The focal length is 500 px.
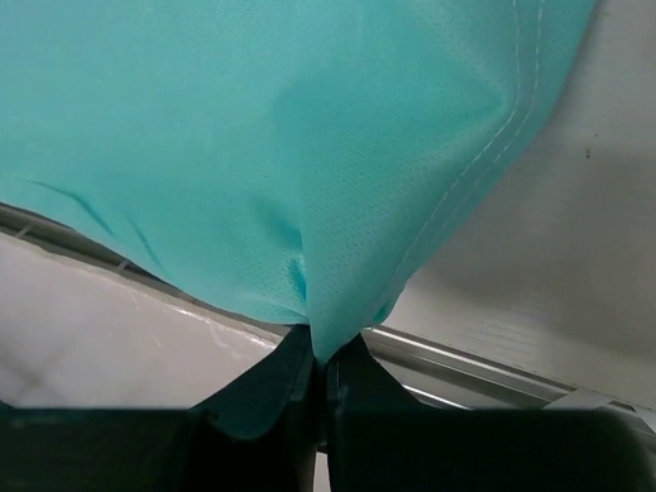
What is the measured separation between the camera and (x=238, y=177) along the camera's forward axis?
0.609 feet

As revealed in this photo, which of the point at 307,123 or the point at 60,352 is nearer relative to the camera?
the point at 307,123

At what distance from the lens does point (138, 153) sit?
0.212m

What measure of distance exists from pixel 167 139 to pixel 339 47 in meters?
0.093

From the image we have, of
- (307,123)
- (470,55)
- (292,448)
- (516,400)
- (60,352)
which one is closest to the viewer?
(292,448)

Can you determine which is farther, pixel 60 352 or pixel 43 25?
pixel 60 352

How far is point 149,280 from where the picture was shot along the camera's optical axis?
0.298m

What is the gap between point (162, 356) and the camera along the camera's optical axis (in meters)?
0.357

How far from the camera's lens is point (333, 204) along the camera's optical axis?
12.9 centimetres

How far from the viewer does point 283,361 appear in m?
0.102

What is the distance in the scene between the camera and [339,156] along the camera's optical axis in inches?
5.25

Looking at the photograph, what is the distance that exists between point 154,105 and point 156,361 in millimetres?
237

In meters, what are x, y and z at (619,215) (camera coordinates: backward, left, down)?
(-0.128, -0.078, -0.008)

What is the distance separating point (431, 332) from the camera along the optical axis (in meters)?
0.199

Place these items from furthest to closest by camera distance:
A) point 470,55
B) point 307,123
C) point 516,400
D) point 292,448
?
point 516,400
point 307,123
point 470,55
point 292,448

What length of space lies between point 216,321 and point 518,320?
0.166m

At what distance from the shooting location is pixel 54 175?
254 mm

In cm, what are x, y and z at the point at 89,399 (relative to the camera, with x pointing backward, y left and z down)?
(-57.7, 27.8, 17.9)

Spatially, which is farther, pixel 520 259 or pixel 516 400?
pixel 516 400

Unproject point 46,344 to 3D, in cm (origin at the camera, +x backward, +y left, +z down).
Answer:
(-49.5, 27.9, 9.8)

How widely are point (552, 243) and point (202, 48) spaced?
12.3 cm

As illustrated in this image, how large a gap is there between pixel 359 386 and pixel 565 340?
0.111 m

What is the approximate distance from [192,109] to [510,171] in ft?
0.365
